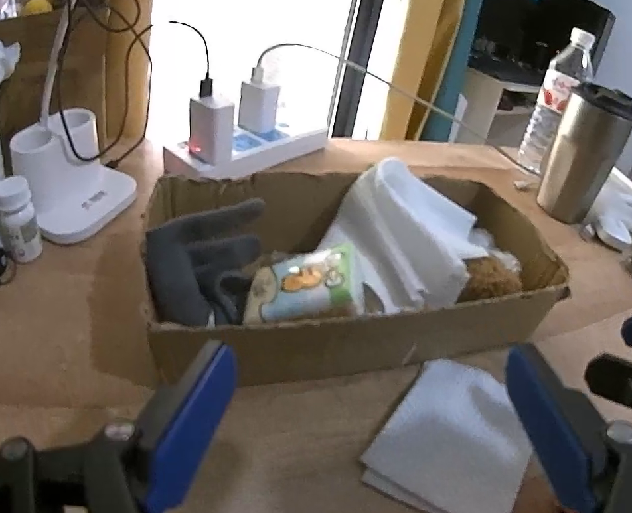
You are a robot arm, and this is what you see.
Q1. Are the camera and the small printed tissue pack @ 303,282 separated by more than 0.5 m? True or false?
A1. false

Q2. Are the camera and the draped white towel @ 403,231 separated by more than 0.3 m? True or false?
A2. false

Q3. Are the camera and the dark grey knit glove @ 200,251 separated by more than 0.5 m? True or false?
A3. false

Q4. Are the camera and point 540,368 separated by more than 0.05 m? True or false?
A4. true

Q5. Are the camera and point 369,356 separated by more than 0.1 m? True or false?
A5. true

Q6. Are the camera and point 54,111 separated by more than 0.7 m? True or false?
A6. false

